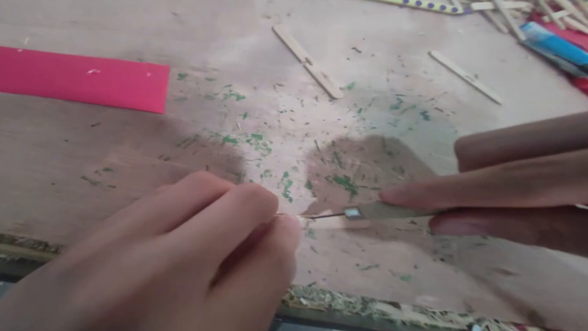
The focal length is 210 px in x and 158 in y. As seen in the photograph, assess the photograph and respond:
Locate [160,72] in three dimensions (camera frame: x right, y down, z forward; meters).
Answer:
(-0.083, -0.079, 0.107)

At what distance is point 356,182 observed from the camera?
0.538 ft

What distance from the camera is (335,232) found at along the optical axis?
152 millimetres

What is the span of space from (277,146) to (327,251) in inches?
3.52

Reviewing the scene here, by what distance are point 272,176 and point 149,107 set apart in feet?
0.316

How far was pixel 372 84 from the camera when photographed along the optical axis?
0.184 meters

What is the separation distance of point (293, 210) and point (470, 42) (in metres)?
0.286

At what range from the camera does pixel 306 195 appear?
0.478 feet

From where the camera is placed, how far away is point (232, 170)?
0.411 ft

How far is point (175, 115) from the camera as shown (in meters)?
0.110

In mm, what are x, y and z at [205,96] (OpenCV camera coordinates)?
(-56, -59, 120)

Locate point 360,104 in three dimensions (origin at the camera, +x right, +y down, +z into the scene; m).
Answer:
(0.050, -0.064, 0.176)

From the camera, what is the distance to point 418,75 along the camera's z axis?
0.682 ft

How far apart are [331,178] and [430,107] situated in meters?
0.127

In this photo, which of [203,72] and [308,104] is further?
[308,104]

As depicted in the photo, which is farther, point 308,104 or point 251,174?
point 308,104

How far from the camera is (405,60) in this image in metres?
0.204

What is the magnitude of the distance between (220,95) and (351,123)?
0.101 m

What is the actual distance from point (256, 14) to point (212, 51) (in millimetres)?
62

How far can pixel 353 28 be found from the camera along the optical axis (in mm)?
184
